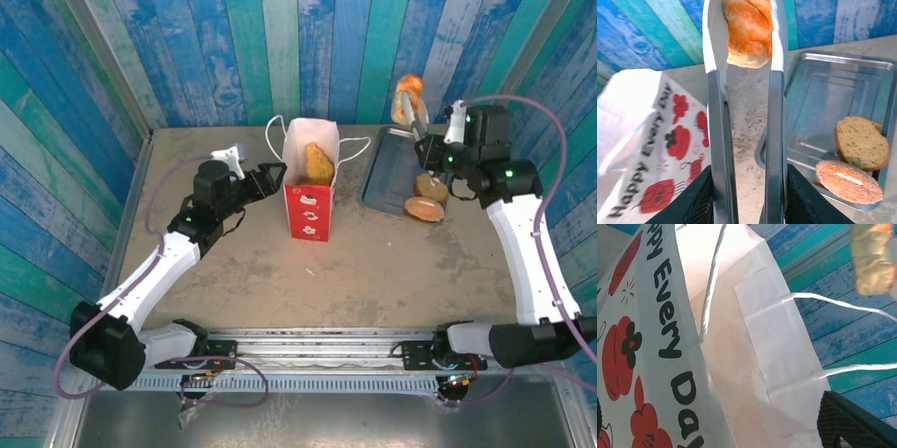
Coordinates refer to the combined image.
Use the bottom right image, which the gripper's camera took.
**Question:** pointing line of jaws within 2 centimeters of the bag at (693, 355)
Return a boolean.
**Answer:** True

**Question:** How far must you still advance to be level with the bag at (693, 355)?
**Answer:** 35 millimeters.

